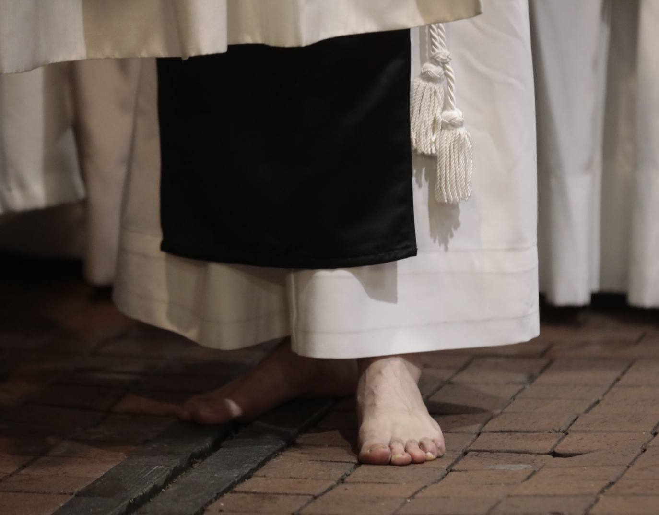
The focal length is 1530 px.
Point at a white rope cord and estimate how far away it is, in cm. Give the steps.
Location: (452, 139)
Edges: (441, 25), (456, 203)
Size in the image = √((456 - 441)² + (203 - 25)²) = 179 px
Real size ≈ 23.9 cm
Depth = focal length · real size / size in the image = 1530 · 23.9 / 179 = 204.3 cm
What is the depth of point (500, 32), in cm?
206.6
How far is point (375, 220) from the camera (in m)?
2.051
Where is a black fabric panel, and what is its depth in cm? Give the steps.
Location: (290, 153)
Edges: (163, 171), (408, 137)
Size in the image = √((408 - 163)² + (171 - 137)²) = 247 px
Real size ≈ 33.1 cm
Depth = focal length · real size / size in the image = 1530 · 33.1 / 247 = 205.0 cm
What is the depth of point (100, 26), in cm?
198.6
